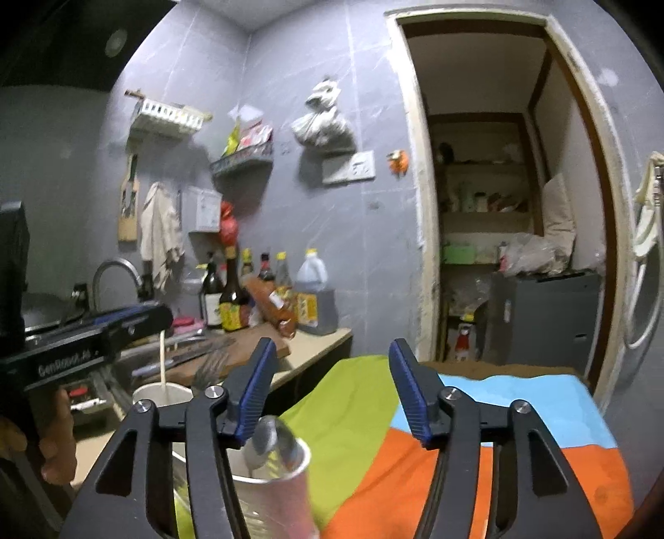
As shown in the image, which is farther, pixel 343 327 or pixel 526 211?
pixel 526 211

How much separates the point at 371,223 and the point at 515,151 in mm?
1681

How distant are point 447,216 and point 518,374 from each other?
1671 millimetres

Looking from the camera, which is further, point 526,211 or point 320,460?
point 526,211

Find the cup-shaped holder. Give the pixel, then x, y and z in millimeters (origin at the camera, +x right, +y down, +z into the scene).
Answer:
(274, 489), at (-31, 120, 104)

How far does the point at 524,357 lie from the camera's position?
81.9 centimetres

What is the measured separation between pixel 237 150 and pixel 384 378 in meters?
0.87

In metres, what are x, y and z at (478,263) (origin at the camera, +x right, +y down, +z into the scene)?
(1.093, -0.098, 1.647)

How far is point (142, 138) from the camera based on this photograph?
594mm

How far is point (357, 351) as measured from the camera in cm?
79.0

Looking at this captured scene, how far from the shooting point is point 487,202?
160.6 cm

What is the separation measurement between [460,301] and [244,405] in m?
1.96

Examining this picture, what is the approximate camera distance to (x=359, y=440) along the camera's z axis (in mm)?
274

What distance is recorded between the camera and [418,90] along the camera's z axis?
0.66 metres

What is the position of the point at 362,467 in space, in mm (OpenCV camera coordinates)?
(38, 216, 230)

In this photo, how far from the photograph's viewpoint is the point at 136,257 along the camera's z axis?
0.64m

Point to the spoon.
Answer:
(270, 440)

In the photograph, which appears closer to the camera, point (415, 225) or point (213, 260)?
point (415, 225)

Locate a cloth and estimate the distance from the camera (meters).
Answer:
(528, 414), 0.058 meters

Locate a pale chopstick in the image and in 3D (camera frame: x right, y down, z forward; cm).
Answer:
[163,357], at (-17.3, 8.4, 21.6)

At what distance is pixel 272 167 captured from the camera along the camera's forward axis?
87.8 cm
